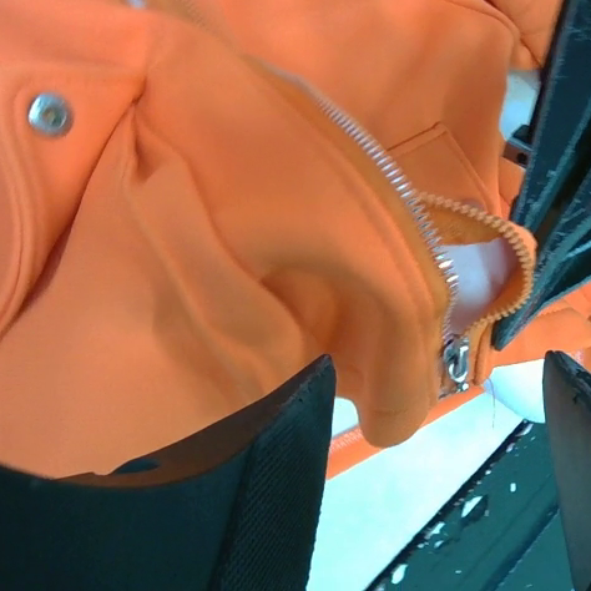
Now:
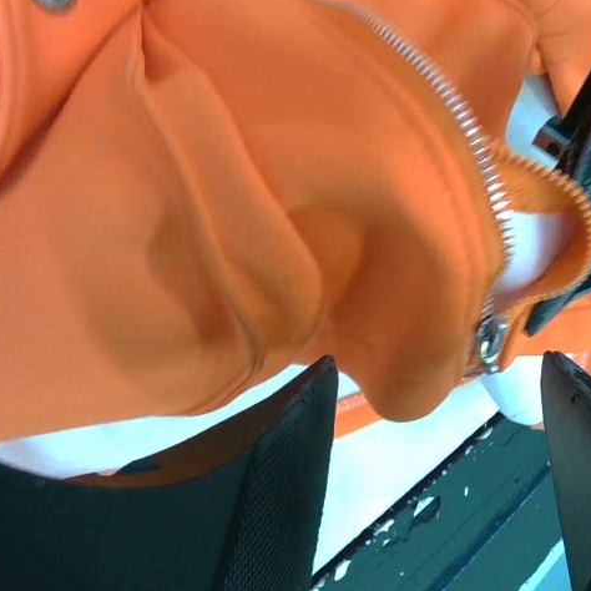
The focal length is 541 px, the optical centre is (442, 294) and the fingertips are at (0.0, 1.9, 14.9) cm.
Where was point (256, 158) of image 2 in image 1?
[223, 239]
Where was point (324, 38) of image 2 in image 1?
[279, 114]
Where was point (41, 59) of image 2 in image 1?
[51, 178]
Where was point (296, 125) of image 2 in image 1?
[258, 199]
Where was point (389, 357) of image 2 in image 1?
[377, 389]
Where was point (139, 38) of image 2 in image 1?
[130, 137]
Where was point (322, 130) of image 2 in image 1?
[279, 201]
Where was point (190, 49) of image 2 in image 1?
[172, 139]
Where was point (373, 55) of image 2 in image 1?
[317, 128]
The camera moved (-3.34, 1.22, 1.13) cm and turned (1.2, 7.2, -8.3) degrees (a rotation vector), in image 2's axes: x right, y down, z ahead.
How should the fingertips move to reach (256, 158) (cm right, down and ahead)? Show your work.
In image 1: (223, 239)
Lens distortion: small
With the camera's turn undone = (223, 239) rotated by (-1.2, -7.2, 8.3) degrees = (150, 209)
Shift in x = 150 - 256 = -106 px
Pixels from centre = 150 - 442 = -292 px
Depth = (focal length · move right - pixels from centre · move ahead) / shift = (541 · (-3.34) - (-292) · 1.13) / (-106) = (-1806.94 - (-329.96)) / (-106) = -1476.98 / (-106) = 13.9 cm
Right of the camera = (x - centre x) · depth / focal length = (256 - 442) · 13.9 / 541 = -4.8 cm
Down from the camera = (y - centre y) · depth / focal length = (158 - 294) · 13.9 / 541 = -3.5 cm
Offset = (right, down, depth) - fingertips = (-4.8, -3.5, 13.9) - (0.0, 1.9, 14.9) = (-4.8, -5.4, -1.0) cm
Would closing now pinch that exact spot? no
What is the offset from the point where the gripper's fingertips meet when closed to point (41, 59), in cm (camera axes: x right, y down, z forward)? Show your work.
In image 1: (51, 178)
Lens distortion: small
With the camera's turn undone = (51, 178) rotated by (-1.2, -7.2, 8.3) degrees = (-37, 112)
Shift in x = -37 - 41 = -78 px
Pixels from centre = -37 - 442 = -479 px
Depth = (focal length · move right - pixels from centre · move ahead) / shift = (541 · (-3.34) - (-479) · 1.13) / (-78) = (-1806.94 - (-541.27)) / (-78) = -1265.67 / (-78) = 16.2 cm
Right of the camera ≈ -12.2 cm
Down from the camera ≈ -7.2 cm
Offset = (right, down, depth) - fingertips = (-12.2, -7.2, 16.2) - (0.0, 1.9, 14.9) = (-12.2, -9.1, 1.3) cm
Would closing now pinch that exact spot? no
